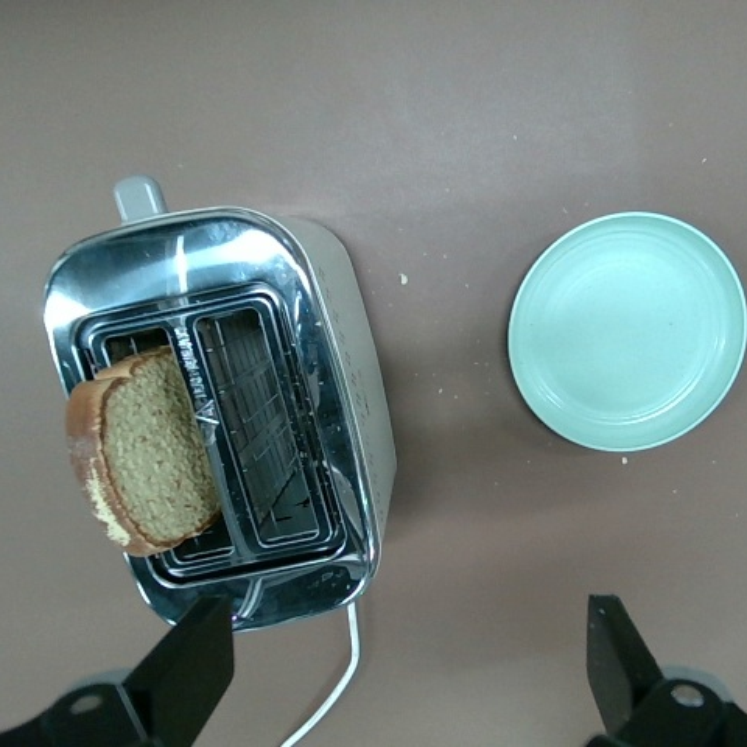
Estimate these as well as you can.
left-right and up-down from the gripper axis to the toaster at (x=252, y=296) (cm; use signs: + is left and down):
9.5, -9.3
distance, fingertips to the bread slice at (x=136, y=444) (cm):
21.6
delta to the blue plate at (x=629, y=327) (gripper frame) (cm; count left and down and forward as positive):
-16.2, -7.6, 35.7
